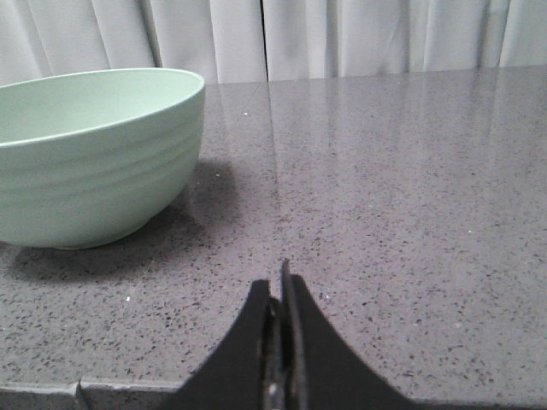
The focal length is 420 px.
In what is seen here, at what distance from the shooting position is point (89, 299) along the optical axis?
25.0 centimetres

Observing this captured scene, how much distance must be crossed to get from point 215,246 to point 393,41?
56.4 centimetres

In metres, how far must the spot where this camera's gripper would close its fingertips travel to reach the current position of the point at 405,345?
0.112

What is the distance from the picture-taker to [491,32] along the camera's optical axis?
0.694m

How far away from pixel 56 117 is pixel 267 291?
345 mm

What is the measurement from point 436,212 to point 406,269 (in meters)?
0.075

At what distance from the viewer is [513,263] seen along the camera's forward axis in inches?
9.81

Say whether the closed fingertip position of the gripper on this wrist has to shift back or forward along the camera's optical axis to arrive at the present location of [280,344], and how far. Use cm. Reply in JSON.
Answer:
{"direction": "back", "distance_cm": 1.9}

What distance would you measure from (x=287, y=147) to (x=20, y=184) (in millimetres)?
279

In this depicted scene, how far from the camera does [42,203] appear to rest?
23.2 centimetres

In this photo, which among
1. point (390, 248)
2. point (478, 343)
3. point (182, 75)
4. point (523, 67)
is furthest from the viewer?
point (523, 67)

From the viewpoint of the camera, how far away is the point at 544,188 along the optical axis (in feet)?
1.068

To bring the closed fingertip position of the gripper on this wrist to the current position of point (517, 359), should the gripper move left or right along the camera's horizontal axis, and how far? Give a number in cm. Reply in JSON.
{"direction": "right", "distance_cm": 10.7}

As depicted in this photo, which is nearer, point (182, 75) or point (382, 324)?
point (382, 324)

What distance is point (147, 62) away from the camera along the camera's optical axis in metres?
0.766

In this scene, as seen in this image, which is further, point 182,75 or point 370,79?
point 370,79

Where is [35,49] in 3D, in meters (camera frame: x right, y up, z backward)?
(-0.429, 0.266, -0.774)

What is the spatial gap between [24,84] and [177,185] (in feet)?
0.599

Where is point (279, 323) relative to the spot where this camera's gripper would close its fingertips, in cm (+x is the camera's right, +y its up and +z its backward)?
(-0.1, 0.3, 2.2)

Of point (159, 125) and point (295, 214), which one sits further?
point (295, 214)

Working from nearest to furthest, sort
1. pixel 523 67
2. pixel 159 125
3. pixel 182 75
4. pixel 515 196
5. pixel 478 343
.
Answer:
1. pixel 478 343
2. pixel 159 125
3. pixel 515 196
4. pixel 182 75
5. pixel 523 67

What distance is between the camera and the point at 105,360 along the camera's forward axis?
0.684 ft

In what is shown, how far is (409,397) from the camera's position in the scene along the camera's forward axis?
0.178m

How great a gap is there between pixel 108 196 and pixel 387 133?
1.045 ft

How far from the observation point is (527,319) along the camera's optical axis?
8.29 inches

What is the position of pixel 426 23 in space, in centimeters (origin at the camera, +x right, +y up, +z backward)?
(25.3, 27.9, -69.0)

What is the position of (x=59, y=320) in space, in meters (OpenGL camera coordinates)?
(-0.118, -0.070, -0.236)
